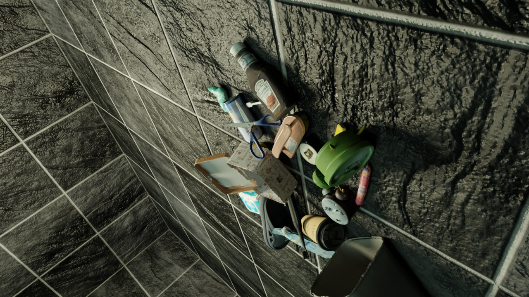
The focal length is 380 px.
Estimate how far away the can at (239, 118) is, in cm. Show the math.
Edges: (232, 96), (257, 139)
Physical size across the view ≈ 13.5 cm
Apparent size = √((257 - 232)² + (139 - 96)²) = 50 px
Depth = focal length × physical size / apparent size = 380 × 13.5 / 50 = 102.6 cm
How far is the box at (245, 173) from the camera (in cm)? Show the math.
Edges: (194, 162), (297, 181)
Physical size across the view ≈ 30.3 cm
Apparent size = √((297 - 194)² + (181 - 162)²) = 105 px
Depth = focal length × physical size / apparent size = 380 × 30.3 / 105 = 109.7 cm
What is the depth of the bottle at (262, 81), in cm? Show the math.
Edges: (235, 43), (289, 113)
Physical size across the view ≈ 19.9 cm
Apparent size = √((289 - 235)² + (113 - 43)²) = 88 px
Depth = focal length × physical size / apparent size = 380 × 19.9 / 88 = 85.9 cm
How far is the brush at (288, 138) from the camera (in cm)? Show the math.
Edges: (301, 111), (278, 158)
Physical size across the view ≈ 12.3 cm
Apparent size = √((301 - 278)² + (158 - 111)²) = 52 px
Depth = focal length × physical size / apparent size = 380 × 12.3 / 52 = 89.9 cm
